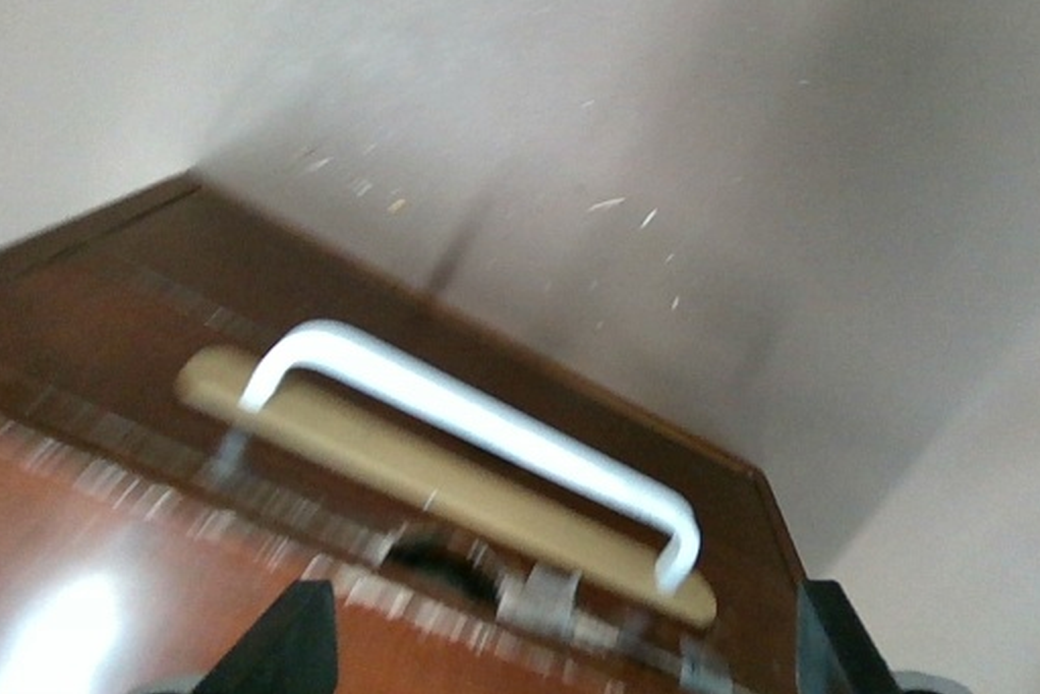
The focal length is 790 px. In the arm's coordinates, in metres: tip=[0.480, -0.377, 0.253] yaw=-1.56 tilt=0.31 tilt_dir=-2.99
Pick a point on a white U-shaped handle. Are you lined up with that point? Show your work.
White U-shaped handle: pixel (328, 347)
Where the gripper would land: (572, 243)
Gap right in the picture ~ -0.076 m
Gap up in the picture ~ 0.019 m, ignoring height (the point only appears below the landing spot because of the viewpoint)
Picture right, in the arm's axes = (cos(yaw), sin(yaw)) = (cos(-1.56), sin(-1.56)) = (0.011, -1.000)
Picture up, in the arm's axes = (-sin(yaw), cos(yaw)) = (1.000, 0.011)
Move = gap right * picture right + gap up * picture up = -0.076 * (0.011, -1.000) + 0.019 * (1.000, 0.011) = (0.018, 0.076) m
New position = tip + move = (0.480, -0.377) + (0.018, 0.076) = (0.498, -0.301) m
Length of the move = sqrt(0.018**2 + 0.076**2) = 0.078 m
Lined up (within 0.02 m)? 0.078 >= 0.02, so no
